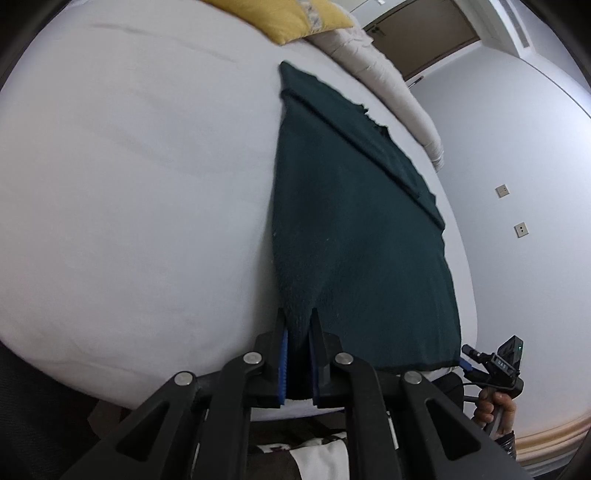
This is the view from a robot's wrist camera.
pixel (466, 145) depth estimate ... 49.9 inches
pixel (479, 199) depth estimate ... 45.2 inches
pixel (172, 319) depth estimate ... 3.8 inches
